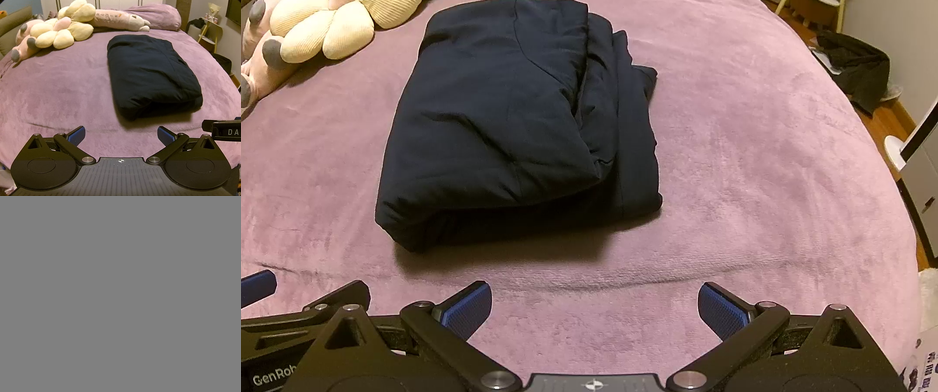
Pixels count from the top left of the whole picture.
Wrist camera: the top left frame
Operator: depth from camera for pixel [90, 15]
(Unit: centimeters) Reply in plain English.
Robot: From the viewpoint of this photo, pixel [90, 15] is 59.3cm away.
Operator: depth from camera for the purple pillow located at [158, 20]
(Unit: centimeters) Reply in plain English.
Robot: From the viewpoint of this photo, the purple pillow located at [158, 20] is 73.5cm away.
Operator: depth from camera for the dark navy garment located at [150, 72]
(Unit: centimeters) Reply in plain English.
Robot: From the viewpoint of this photo, the dark navy garment located at [150, 72] is 25.2cm away.
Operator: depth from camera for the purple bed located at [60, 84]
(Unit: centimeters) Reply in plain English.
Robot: From the viewpoint of this photo, the purple bed located at [60, 84] is 38.5cm away.
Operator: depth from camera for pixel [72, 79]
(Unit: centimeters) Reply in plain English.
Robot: From the viewpoint of this photo, pixel [72, 79] is 40.1cm away.
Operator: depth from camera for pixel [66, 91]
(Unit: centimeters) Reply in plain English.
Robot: From the viewpoint of this photo, pixel [66, 91] is 36.1cm away.
